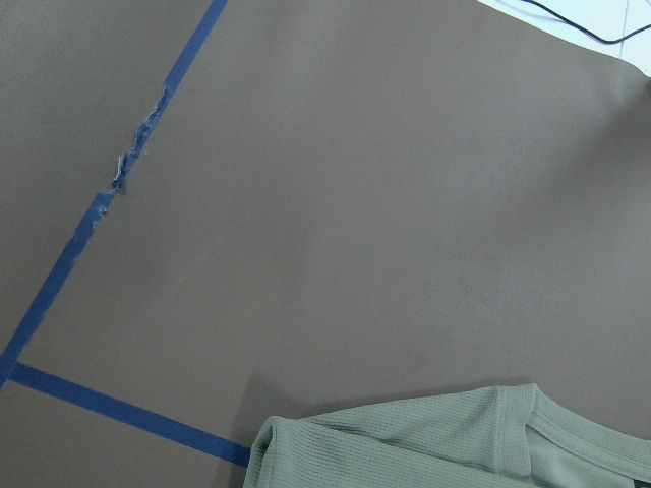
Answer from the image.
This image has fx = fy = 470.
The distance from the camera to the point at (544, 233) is 0.350m.
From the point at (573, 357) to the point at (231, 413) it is 0.230m.
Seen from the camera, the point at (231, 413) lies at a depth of 0.273m.
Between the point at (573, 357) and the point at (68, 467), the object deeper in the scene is the point at (573, 357).
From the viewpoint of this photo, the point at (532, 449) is 0.297m away.
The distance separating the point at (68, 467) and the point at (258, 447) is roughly 0.100m.
